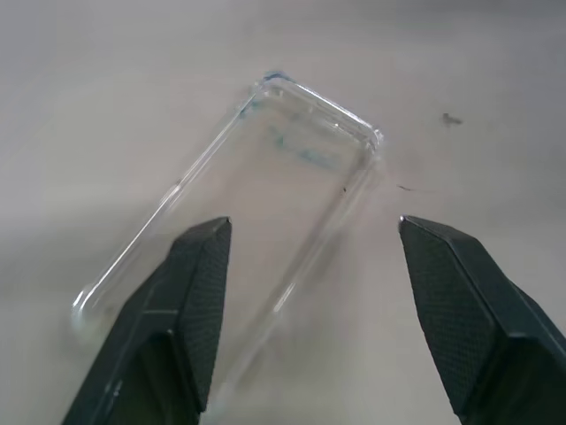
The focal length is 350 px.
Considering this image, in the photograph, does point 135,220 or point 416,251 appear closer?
point 416,251

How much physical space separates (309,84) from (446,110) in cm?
6.7

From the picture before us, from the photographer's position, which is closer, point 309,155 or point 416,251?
point 416,251

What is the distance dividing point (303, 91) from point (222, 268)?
4.17 inches

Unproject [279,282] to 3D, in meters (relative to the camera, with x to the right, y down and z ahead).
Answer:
(-0.002, 0.026, 0.132)

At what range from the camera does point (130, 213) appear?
0.136 meters

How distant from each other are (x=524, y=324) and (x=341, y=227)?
88 millimetres

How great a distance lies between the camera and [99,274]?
0.126m

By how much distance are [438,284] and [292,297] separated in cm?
6.4

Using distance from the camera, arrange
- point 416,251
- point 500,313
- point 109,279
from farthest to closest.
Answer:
1. point 109,279
2. point 416,251
3. point 500,313

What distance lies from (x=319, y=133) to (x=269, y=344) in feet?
0.305

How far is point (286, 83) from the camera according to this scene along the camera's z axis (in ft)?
0.537

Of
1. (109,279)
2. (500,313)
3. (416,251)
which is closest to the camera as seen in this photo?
(500,313)

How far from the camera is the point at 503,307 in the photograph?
6.1cm

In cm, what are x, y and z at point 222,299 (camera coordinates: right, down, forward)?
(-1.5, 2.2, 8.8)

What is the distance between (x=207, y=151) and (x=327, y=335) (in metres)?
0.089

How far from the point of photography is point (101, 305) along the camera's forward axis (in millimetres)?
122

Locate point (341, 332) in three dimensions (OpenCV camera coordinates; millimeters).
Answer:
(21, 42, 122)

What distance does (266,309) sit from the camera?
0.127 m

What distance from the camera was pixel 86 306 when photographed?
12.1 cm

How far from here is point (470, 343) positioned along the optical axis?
0.210ft

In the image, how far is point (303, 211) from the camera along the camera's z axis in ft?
0.479

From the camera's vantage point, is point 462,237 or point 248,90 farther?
point 248,90
